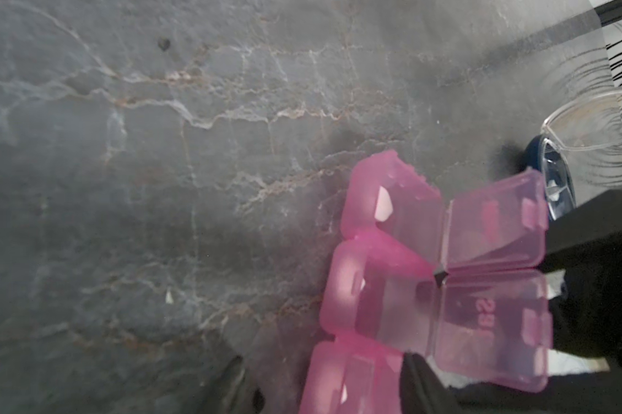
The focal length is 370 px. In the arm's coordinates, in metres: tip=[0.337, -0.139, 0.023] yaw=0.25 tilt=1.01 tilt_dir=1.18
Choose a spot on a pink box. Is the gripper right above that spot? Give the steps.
Pink box: pixel (378, 297)
Going straight down, the gripper lands at: (281, 355)
Gap right in the image ≈ 0.020 m
Gap up in the image ≈ 0.015 m
Image right, in the arm's axes = (cos(yaw), sin(yaw)) = (cos(0.25), sin(0.25)) = (0.969, 0.247)
Image up, in the arm's axes = (-sin(yaw), cos(yaw)) = (-0.247, 0.969)
Move = gap right × image right + gap up × image up = 0.020 × (0.969, 0.247) + 0.015 × (-0.247, 0.969) = (0.016, 0.019) m
Goal = tip + move = (0.337, -0.139) + (0.016, 0.019) = (0.353, -0.120) m
Length of the move = √(0.016² + 0.019²) = 0.025 m
Lined up (within 0.02 m)? 0.025 ≥ 0.02, so no
